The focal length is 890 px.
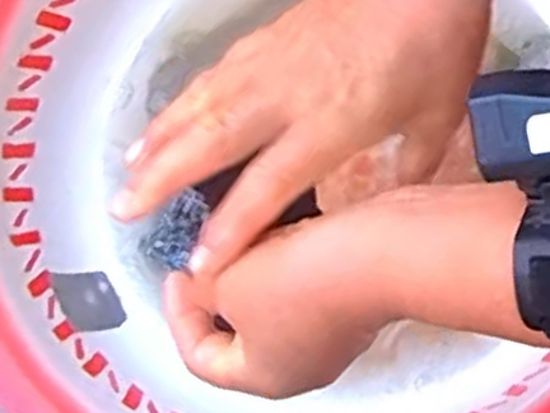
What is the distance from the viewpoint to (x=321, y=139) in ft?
1.15

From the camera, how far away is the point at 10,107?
20.77 inches

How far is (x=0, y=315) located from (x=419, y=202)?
24.8 centimetres

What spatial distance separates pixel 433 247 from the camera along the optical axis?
0.31 meters

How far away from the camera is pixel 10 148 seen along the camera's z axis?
1.732 feet

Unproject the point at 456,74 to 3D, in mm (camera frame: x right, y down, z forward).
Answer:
(72, -52, 345)

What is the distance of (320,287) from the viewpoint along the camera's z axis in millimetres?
344

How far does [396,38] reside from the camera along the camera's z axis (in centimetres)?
33.9

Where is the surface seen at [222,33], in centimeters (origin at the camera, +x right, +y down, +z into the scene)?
(-3.3, -11.4, 59.2)

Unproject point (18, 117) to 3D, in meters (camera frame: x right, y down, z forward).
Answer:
(-0.139, -0.051, 0.532)

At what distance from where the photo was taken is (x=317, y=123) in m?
0.35

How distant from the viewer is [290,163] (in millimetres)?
353

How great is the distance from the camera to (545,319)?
0.29 m
